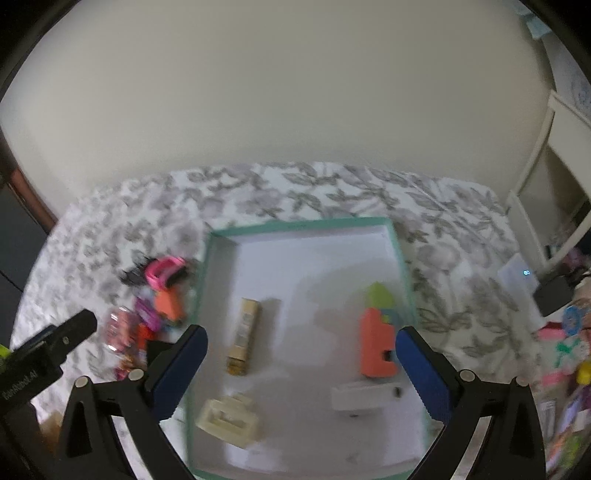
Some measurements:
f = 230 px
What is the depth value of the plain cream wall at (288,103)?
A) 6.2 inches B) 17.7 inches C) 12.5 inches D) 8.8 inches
C) 12.5 inches
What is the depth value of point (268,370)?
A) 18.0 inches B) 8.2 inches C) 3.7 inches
B) 8.2 inches
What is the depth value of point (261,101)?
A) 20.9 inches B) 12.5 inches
B) 12.5 inches
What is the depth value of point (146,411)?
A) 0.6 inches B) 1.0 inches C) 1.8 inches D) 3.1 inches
C) 1.8 inches
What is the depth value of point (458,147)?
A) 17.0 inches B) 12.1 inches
B) 12.1 inches
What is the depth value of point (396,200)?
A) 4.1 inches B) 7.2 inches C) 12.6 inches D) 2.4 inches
C) 12.6 inches
